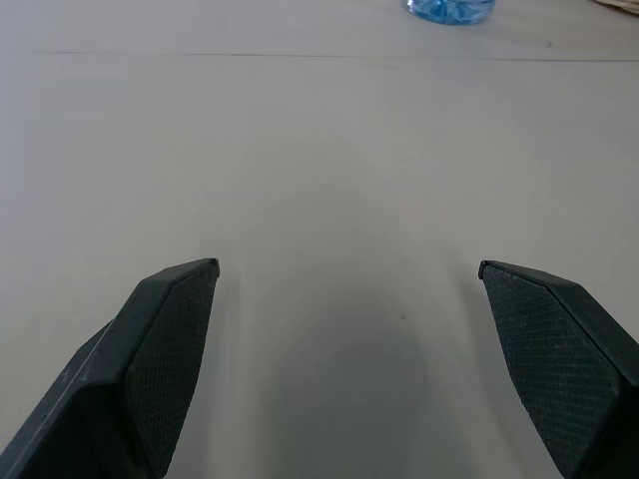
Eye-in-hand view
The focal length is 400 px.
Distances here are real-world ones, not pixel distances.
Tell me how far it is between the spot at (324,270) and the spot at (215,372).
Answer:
~46 millimetres
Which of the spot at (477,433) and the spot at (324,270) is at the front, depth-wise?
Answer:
the spot at (477,433)
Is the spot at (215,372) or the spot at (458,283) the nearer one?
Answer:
the spot at (215,372)
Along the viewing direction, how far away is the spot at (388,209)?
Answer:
~150 millimetres
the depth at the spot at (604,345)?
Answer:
~62 millimetres
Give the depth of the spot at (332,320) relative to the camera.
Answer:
~117 millimetres
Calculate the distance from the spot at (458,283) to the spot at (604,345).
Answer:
~68 millimetres
